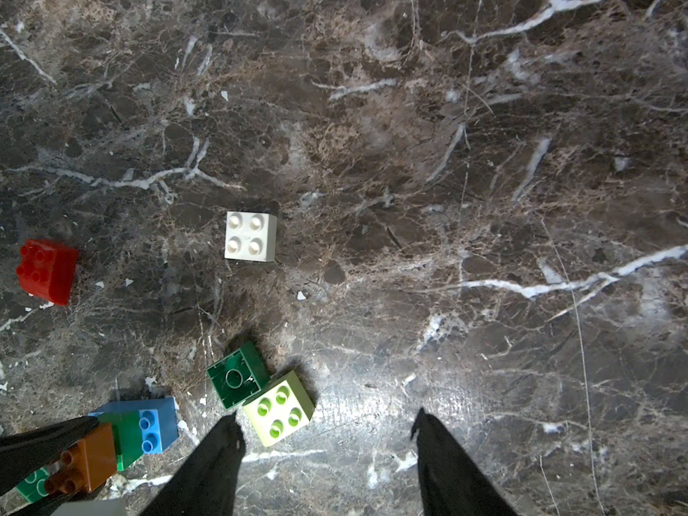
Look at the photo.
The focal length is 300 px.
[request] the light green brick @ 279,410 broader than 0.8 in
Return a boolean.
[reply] true
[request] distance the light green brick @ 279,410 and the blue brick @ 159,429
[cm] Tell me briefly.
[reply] distance from the light green brick @ 279,410 to the blue brick @ 159,429 is roughly 9.9 cm
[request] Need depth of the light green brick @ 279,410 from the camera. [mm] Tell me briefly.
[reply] In camera coordinates, the light green brick @ 279,410 has a depth of 212 mm.
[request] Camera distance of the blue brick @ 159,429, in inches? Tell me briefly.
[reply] In this image, the depth of the blue brick @ 159,429 is roughly 9.1 in.
